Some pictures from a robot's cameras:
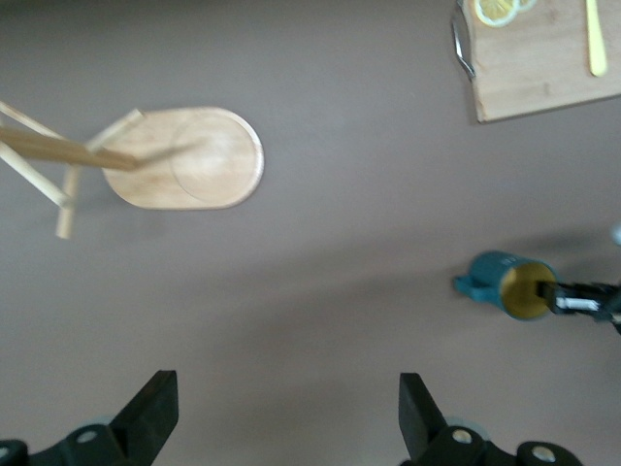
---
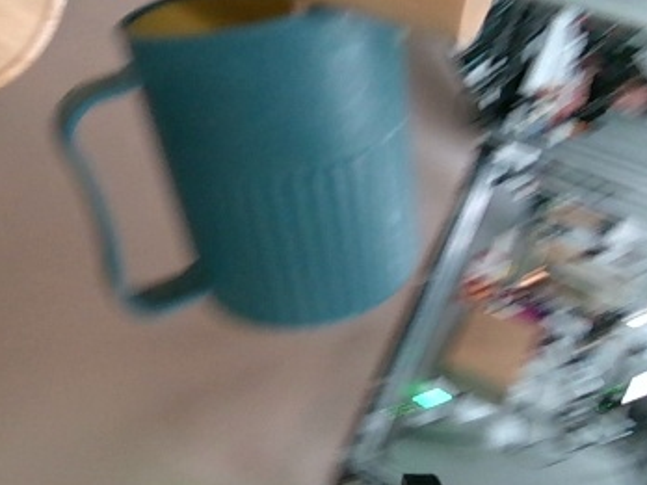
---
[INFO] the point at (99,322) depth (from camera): 62.3 centimeters
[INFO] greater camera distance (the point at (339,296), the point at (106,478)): the point at (106,478)
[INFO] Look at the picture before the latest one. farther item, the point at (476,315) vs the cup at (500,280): the point at (476,315)
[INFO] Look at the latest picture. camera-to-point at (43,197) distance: 48.9 centimeters
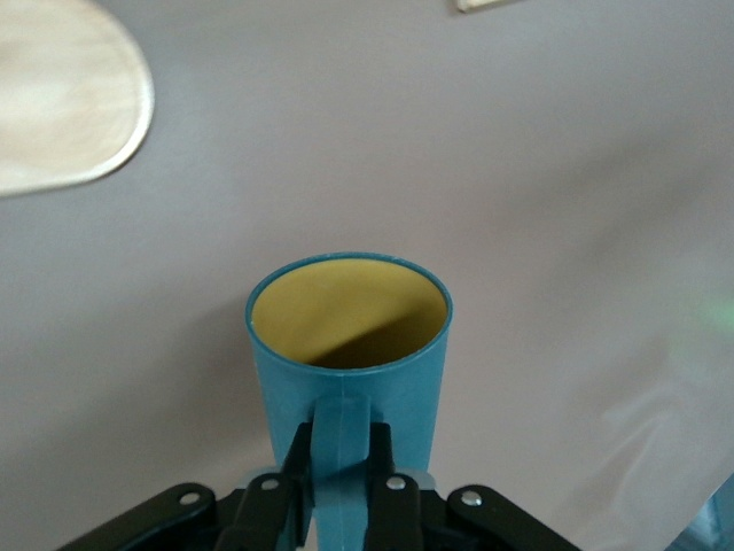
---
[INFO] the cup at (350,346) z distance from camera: 20.9 centimeters
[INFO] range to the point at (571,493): 63.6 centimeters
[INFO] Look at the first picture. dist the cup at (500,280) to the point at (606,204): 24.6 centimeters
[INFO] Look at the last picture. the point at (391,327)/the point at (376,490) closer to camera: the point at (376,490)
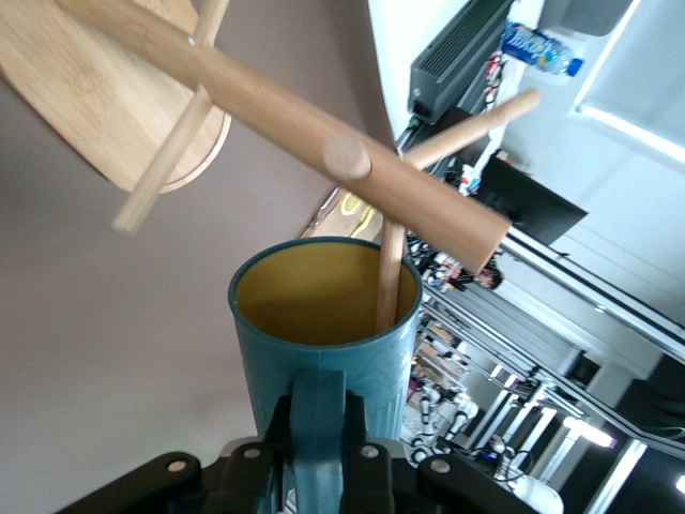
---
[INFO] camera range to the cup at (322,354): 14.2 centimeters
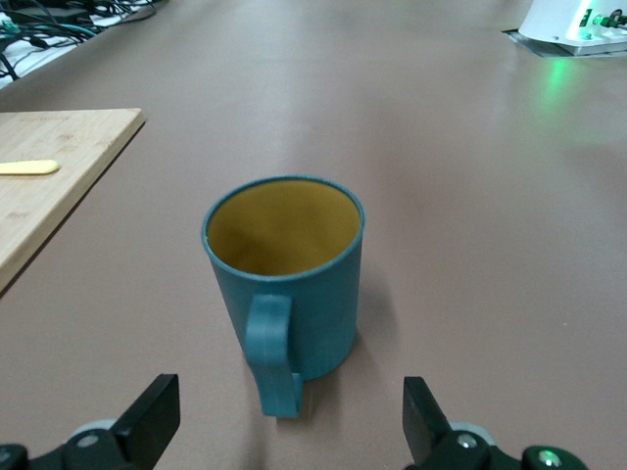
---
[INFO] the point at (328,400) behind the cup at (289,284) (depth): 5.2 centimeters
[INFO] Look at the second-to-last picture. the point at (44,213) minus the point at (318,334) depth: 10.7 centimeters
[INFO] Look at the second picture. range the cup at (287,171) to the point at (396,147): 3.7 centimeters
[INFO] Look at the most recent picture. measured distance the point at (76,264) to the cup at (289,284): 23.3 centimeters
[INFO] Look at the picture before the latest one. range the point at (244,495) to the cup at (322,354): 5.6 centimeters
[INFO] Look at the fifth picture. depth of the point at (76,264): 30.7 centimeters
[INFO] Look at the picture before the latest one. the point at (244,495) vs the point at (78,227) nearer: the point at (244,495)
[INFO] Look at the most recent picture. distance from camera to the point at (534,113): 49.9 centimeters
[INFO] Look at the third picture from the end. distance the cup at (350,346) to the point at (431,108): 33.5 centimeters
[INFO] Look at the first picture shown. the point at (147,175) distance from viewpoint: 52.0 centimeters
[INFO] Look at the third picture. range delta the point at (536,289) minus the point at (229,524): 45.1 centimeters
